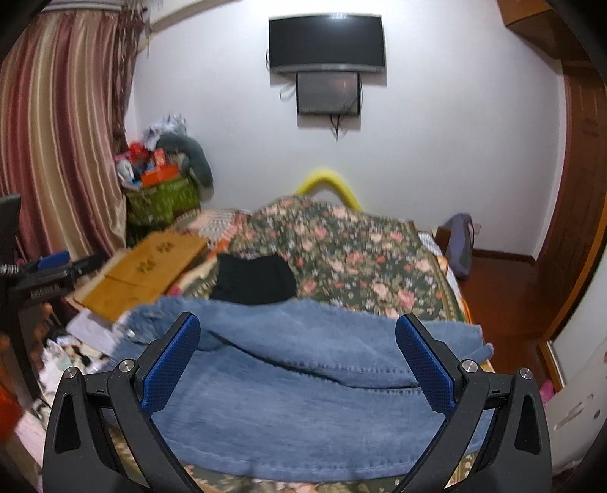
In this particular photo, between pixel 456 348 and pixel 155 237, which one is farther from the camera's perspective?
pixel 155 237

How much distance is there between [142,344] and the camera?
385mm

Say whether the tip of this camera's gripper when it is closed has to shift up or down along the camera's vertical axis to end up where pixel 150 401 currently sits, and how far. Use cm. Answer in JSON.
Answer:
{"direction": "down", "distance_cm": 1.9}

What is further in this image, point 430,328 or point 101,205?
point 101,205

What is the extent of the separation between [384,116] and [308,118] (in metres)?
0.509

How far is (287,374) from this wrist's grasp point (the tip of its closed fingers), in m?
0.250

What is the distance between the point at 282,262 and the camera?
2.352ft

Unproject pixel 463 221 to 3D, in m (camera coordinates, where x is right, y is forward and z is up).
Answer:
(1.153, 1.323, 0.210)

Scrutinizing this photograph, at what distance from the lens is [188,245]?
883 millimetres

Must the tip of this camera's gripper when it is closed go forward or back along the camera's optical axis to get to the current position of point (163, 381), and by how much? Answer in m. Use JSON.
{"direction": "back", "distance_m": 0.056}

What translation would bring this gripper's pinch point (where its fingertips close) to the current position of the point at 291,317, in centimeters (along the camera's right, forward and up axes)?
(-1.3, 30.8, -9.0)

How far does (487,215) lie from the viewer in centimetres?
140.5

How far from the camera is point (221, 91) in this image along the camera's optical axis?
1351 mm

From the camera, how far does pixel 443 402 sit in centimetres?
6.3

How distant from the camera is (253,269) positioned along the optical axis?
0.682m

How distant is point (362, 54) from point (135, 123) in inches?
77.76

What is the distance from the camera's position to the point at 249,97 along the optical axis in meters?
1.357

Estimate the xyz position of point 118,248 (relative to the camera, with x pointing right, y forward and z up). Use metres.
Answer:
(-1.359, 1.403, 0.029)

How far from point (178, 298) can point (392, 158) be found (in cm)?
148.3

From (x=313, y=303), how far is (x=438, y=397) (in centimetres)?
41.1

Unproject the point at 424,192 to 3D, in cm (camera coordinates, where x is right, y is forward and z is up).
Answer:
(90.5, 146.5, 42.5)

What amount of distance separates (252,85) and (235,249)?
1267 millimetres

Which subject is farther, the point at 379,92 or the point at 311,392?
the point at 379,92

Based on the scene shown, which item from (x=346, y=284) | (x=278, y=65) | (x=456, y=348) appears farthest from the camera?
(x=278, y=65)

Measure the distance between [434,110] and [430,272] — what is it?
126.0 centimetres

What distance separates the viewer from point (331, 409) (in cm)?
27.6

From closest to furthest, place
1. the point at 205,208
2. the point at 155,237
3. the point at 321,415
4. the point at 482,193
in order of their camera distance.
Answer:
the point at 321,415, the point at 155,237, the point at 482,193, the point at 205,208
